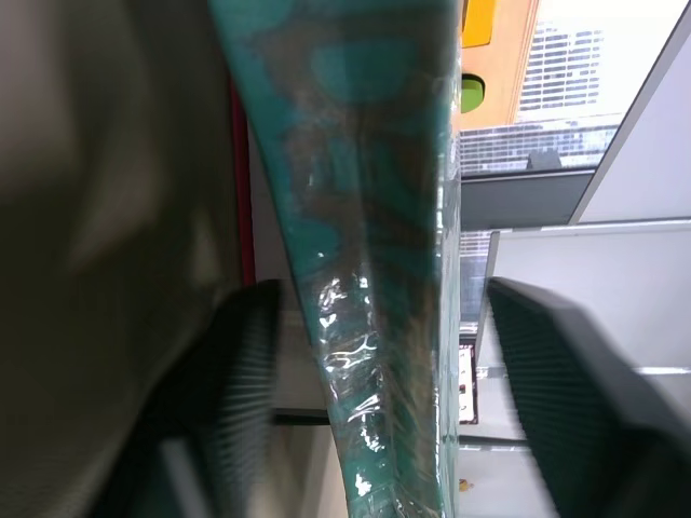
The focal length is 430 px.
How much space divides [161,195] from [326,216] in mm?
31

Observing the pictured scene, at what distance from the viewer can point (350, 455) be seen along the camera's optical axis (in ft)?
0.38

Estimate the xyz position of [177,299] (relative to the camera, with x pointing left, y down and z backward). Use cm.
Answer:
(3.2, 0.7, -8.1)

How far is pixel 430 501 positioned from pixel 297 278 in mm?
82

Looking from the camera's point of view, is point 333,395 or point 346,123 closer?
point 346,123

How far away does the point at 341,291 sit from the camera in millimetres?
85

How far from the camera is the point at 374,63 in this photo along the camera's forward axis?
0.212ft

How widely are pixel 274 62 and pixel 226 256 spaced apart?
49 mm

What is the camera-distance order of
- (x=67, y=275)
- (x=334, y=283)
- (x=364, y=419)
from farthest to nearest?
(x=364, y=419), (x=334, y=283), (x=67, y=275)

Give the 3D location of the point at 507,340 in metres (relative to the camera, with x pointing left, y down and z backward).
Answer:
(-0.034, 0.017, -0.090)

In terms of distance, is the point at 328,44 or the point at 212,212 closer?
the point at 328,44

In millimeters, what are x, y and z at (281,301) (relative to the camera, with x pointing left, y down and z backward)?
(14, 9, -96)

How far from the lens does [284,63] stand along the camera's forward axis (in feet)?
0.21

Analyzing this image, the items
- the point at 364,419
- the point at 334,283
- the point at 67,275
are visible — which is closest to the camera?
the point at 67,275

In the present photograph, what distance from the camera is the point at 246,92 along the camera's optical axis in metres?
0.07

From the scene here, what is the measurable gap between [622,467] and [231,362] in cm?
6.3

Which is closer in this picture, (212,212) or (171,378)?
(171,378)

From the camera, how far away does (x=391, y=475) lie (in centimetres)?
12.2

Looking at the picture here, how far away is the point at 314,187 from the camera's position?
2.95 inches

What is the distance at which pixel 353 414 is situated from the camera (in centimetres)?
10.6

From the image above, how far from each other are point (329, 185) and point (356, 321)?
0.099 ft

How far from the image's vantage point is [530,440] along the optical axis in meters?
0.08

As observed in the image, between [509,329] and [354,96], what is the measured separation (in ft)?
0.19
